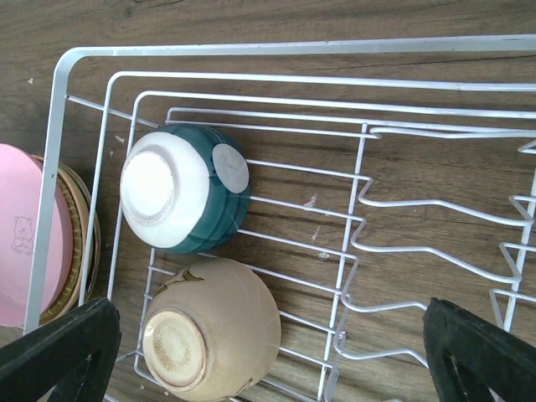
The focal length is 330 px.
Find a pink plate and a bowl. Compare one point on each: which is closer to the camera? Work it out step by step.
Pink plate: at (21, 172), depth ≈ 36.1 cm
Bowl: at (185, 175), depth ≈ 23.9 cm
Depths: 23.9 < 36.1
Answer: bowl
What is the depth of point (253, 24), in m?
0.31
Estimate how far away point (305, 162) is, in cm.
28.4
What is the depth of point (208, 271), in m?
0.26
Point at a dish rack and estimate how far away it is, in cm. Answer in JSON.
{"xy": [367, 130], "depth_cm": 26.4}
